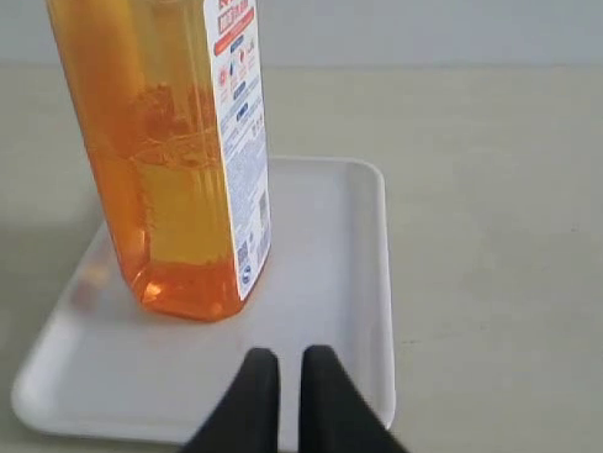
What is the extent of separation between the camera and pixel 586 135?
1.739 ft

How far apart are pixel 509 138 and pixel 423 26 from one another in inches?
6.78

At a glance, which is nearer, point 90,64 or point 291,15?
point 90,64

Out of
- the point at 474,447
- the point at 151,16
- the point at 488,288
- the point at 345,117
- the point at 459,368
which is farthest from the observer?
the point at 345,117

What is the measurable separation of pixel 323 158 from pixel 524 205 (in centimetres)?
15.9

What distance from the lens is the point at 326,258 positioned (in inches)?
15.78

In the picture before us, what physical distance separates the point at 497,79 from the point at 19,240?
0.47 metres

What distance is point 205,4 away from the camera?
0.25 meters

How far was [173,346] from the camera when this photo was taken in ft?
1.12

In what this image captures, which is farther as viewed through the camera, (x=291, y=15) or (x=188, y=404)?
(x=291, y=15)

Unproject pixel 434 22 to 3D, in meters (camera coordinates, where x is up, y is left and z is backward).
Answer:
(0.207, -0.135, -0.623)

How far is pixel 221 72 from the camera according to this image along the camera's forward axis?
276 mm

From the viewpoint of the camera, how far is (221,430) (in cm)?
8.4

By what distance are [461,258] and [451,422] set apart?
12.8cm

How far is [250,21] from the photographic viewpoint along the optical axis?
0.30m

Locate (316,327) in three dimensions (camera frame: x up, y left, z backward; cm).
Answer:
(-5.9, -0.9, -35.3)

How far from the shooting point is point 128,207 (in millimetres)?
316

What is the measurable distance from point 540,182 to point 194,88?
310 millimetres

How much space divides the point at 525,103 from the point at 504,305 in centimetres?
28.4

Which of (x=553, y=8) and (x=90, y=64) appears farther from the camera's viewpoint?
(x=553, y=8)

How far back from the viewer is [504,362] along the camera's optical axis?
333mm

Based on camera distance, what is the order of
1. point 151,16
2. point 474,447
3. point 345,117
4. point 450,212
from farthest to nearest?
1. point 345,117
2. point 450,212
3. point 474,447
4. point 151,16

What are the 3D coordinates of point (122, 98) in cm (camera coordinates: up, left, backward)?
(5.8, 8.1, -27.5)
